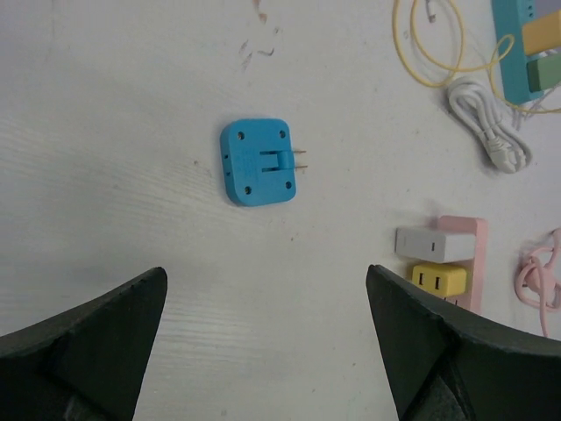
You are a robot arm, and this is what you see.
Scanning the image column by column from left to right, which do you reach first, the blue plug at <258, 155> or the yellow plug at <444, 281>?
the blue plug
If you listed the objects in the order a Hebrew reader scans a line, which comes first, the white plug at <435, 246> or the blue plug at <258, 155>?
the white plug
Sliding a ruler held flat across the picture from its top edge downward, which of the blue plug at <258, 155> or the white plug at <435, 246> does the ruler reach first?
the blue plug
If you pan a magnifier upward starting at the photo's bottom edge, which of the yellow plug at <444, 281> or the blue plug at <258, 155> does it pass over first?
the yellow plug
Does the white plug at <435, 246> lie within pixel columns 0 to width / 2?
no
